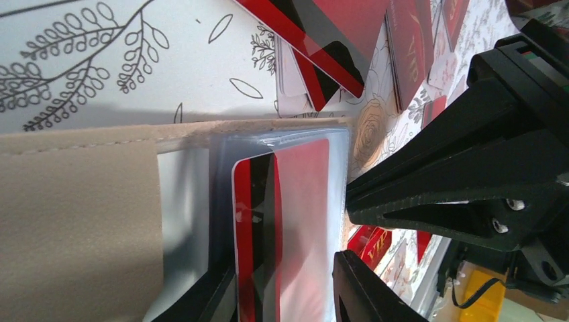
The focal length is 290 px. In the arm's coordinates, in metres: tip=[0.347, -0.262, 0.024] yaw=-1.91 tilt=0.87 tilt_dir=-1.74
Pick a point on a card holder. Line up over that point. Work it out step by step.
Card holder: pixel (84, 255)
Going straight down, the gripper lands at: (281, 259)
Gap right in the picture ≈ -0.051 m
Gap up in the picture ≈ 0.023 m
Picture right, in the arm's axes = (cos(yaw), sin(yaw)) = (cos(-1.91), sin(-1.91)) = (-0.333, -0.943)
Picture up, in the arm's axes = (-sin(yaw), cos(yaw)) = (0.943, -0.333)
Move = gap right × picture right + gap up × picture up = -0.051 × (-0.333, -0.943) + 0.023 × (0.943, -0.333) = (0.039, 0.040) m
New position = tip + move = (0.347, -0.262) + (0.039, 0.040) = (0.386, -0.222) m
Length of the move = √(0.039² + 0.040²) = 0.056 m
Lined up to begin with (within 0.02 m)? 0.056 ≥ 0.02, so no
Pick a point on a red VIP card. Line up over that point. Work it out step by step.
Red VIP card: pixel (331, 28)
Going straight down, the gripper lands at: (281, 259)
Gap right in the picture ≈ 0.039 m
Gap up in the picture ≈ 0.075 m
Picture right, in the arm's axes = (cos(yaw), sin(yaw)) = (cos(-1.91), sin(-1.91)) = (-0.333, -0.943)
Picture up, in the arm's axes = (-sin(yaw), cos(yaw)) = (0.943, -0.333)
Move = gap right × picture right + gap up × picture up = 0.039 × (-0.333, -0.943) + 0.075 × (0.943, -0.333) = (0.058, -0.062) m
New position = tip + move = (0.347, -0.262) + (0.058, -0.062) = (0.405, -0.324) m
Length of the move = √(0.058² + (-0.062)²) = 0.085 m
Lined up to begin with (within 0.02 m)? 0.085 ≥ 0.02, so no
